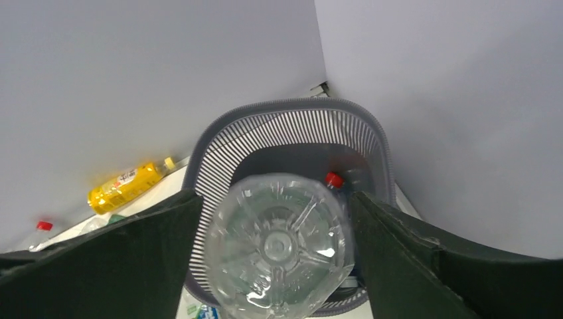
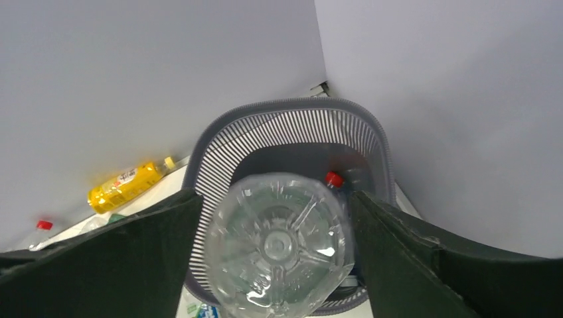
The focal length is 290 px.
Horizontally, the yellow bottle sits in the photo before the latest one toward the left.
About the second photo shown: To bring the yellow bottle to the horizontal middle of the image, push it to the right.
